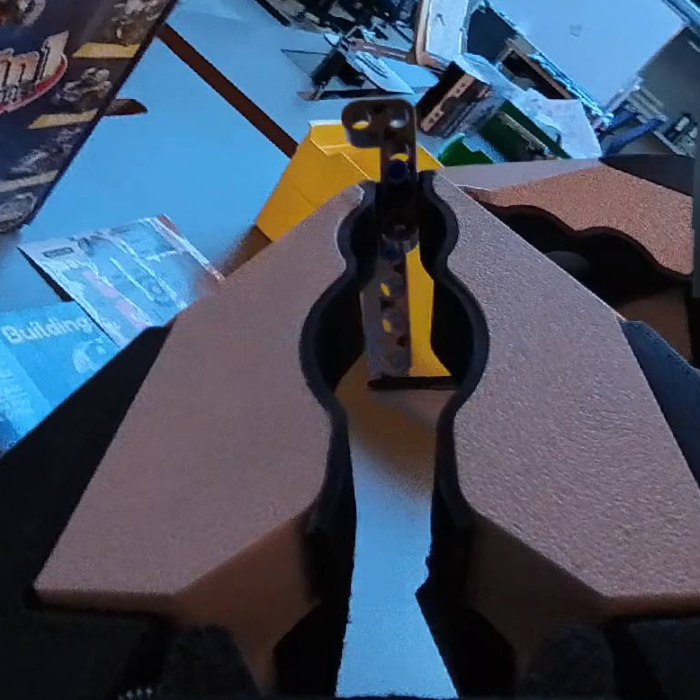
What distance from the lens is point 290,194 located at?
57.7 cm

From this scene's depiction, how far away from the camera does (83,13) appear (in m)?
0.297

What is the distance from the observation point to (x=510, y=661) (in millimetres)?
318

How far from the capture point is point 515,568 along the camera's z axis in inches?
2.76

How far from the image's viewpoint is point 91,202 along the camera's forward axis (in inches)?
19.00
